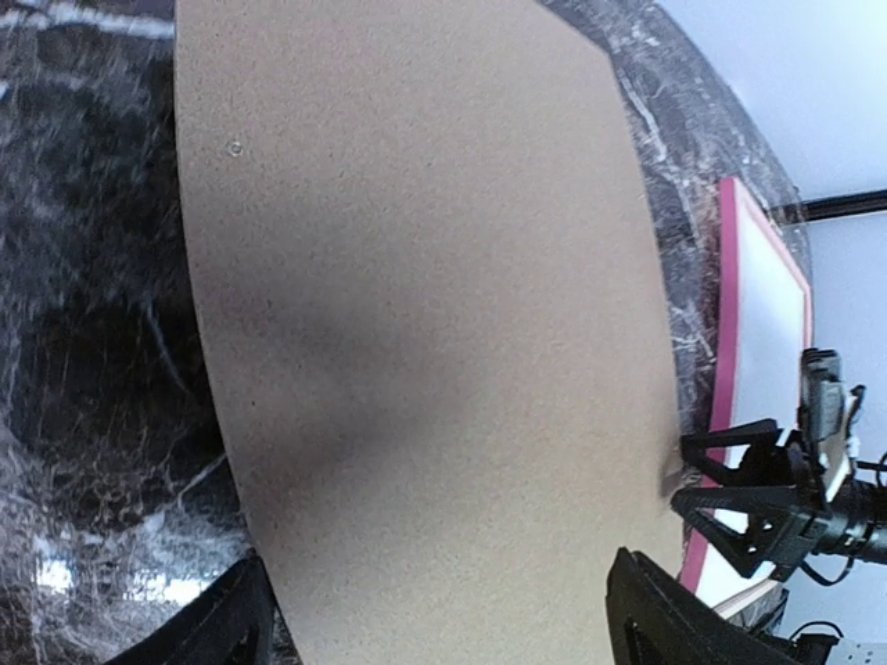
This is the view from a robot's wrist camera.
Prompt: What is the Euclidean distance from the gripper fingertips to the cardboard at pixel (x=426, y=276) in m? No need to be exact. Digits only.
Response: 0.12

